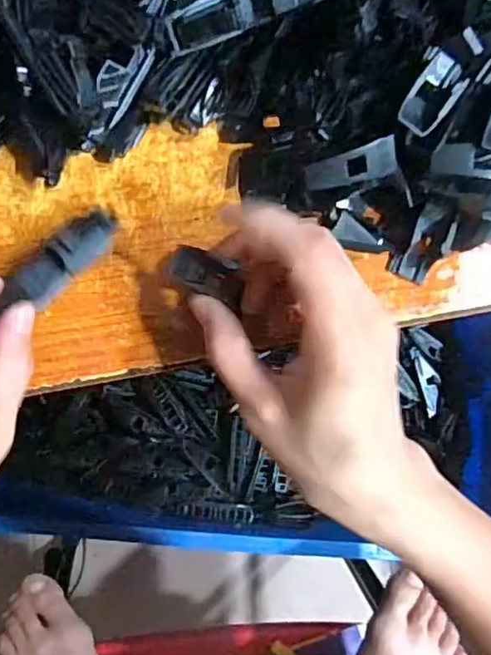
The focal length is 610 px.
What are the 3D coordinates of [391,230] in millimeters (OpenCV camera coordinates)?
(71, -48, 303)

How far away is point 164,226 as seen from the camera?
28.8 centimetres

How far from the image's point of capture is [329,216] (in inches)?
11.70

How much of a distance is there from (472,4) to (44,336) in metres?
0.234

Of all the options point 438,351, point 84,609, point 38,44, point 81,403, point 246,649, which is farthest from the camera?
point 84,609

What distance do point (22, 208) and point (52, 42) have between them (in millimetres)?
79

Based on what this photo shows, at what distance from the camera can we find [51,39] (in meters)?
0.233

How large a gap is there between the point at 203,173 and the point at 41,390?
12.9 cm

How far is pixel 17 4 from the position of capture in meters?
0.231

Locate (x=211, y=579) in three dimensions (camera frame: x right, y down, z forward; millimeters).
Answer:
(-50, 354, 863)

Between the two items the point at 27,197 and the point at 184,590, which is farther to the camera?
the point at 184,590

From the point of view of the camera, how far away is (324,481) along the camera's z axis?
237 mm

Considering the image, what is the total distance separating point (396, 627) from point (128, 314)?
0.355 metres

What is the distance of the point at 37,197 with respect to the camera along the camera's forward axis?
0.278 m

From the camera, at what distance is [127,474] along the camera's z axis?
2.032 feet

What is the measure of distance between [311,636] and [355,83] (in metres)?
0.505

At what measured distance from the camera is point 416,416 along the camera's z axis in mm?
701

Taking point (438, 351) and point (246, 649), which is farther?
point (438, 351)

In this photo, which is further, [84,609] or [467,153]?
[84,609]

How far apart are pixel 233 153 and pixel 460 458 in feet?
1.653

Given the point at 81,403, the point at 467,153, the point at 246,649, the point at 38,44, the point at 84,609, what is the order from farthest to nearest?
1. the point at 84,609
2. the point at 81,403
3. the point at 246,649
4. the point at 467,153
5. the point at 38,44

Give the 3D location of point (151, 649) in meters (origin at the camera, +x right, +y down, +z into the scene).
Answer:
(-0.085, 0.286, 0.543)

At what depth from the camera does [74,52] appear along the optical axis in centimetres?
23.2
